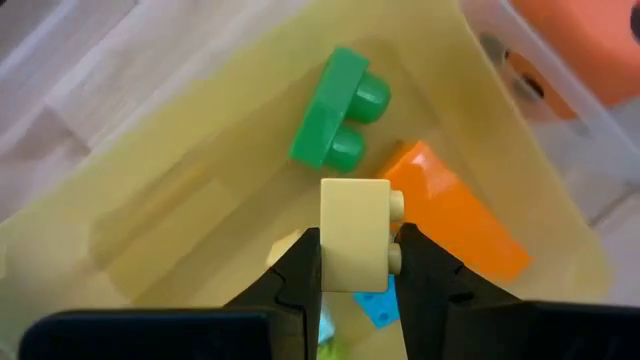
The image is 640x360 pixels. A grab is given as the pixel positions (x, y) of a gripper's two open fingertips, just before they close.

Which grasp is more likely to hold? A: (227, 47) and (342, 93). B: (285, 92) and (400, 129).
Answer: B

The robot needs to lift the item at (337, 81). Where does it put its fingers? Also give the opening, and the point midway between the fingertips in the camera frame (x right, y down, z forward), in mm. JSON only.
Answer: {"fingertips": [[294, 96], [384, 139]], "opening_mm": 59, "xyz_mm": [10, -38, 192]}

